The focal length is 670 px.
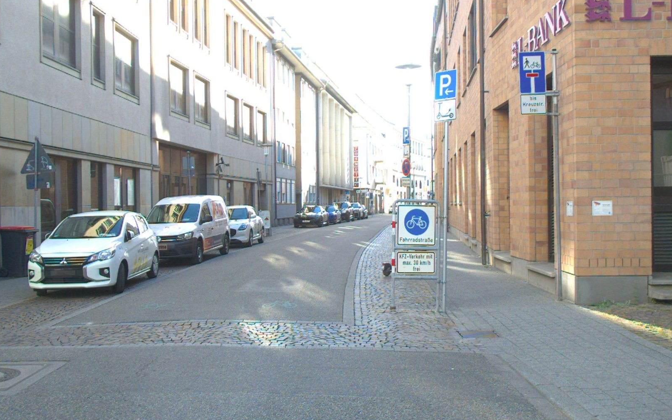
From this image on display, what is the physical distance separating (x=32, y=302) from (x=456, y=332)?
7.63 metres

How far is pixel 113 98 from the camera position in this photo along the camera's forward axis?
69.7 ft

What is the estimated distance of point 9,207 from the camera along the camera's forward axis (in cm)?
1506

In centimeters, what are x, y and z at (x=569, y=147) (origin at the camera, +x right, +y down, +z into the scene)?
(366, -94, 1061)

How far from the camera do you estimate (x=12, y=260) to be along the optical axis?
47.7ft

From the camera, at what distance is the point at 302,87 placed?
54547 mm

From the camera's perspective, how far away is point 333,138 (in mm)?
68708

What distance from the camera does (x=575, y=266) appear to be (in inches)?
410

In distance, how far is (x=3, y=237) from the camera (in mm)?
14803

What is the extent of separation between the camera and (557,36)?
36.1ft

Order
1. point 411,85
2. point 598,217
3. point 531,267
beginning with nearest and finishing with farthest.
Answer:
point 598,217 → point 531,267 → point 411,85

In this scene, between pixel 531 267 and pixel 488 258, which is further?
pixel 488 258

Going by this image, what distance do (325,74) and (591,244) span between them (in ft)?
195

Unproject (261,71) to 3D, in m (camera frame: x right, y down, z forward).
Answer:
(-4.66, -8.24, 41.89)

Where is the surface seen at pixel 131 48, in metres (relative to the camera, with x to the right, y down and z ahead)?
(-7.10, -5.36, 23.29)

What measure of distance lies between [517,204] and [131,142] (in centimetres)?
1408

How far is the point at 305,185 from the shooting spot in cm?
5573

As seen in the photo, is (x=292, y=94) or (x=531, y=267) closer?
(x=531, y=267)

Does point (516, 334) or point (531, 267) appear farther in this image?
point (531, 267)

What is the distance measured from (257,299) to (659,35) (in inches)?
289

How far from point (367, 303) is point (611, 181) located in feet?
13.6

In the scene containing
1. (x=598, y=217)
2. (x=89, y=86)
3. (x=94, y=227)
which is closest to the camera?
(x=598, y=217)

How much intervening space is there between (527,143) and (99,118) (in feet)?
42.5
